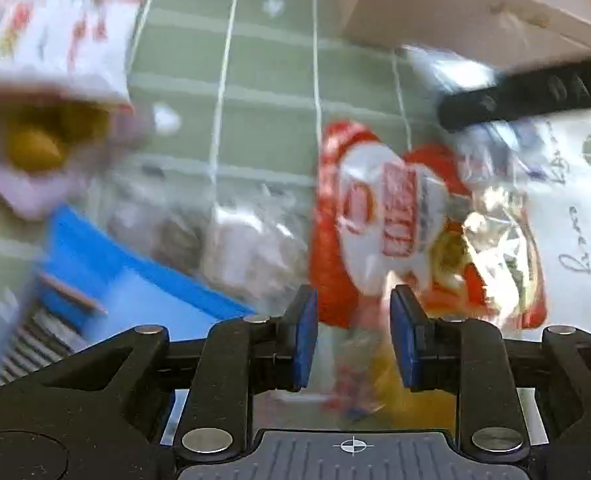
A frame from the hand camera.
Q: What's the range from the camera to the point at (x=551, y=417)?
1: 78 mm
2: 111 mm
3: 159 mm
A: 1
Q: Depth to the point at (x=152, y=141), please.
1: 378 mm
2: 212 mm
A: 2
Q: More than 300 mm between the camera and the point at (x=71, y=308)?
1: Yes
2: No
A: 2
Q: distance from camera to the point at (x=71, y=63)?
1: 95 mm
2: 179 mm
A: 2
Q: How far is it from the point at (x=551, y=417) over to the point at (x=71, y=63)?
1: 977 mm
2: 202 mm
3: 341 mm
4: 577 mm
A: 2
Q: Now find how far the point at (x=547, y=18) is from the point at (x=472, y=373).
1: 90 mm
2: 255 mm
3: 151 mm
4: 428 mm
A: 2
Q: How far off is the point at (x=242, y=108) from the point at (x=71, y=308)?
1: 232 mm
2: 127 mm
A: 2
